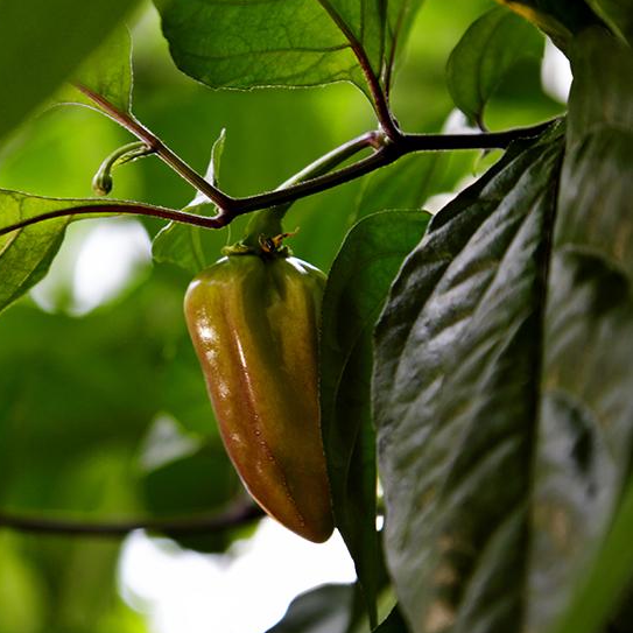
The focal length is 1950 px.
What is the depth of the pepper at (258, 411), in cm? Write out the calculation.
Edge pixels: (267, 242), (279, 524)
True size ~ 5.2 cm
Apparent size = sqrt((279 - 267)**2 + (524 - 242)**2) = 282 px
Distance = focal length * true size / apparent size = 1950 * 5.2 / 282 = 36.0 cm
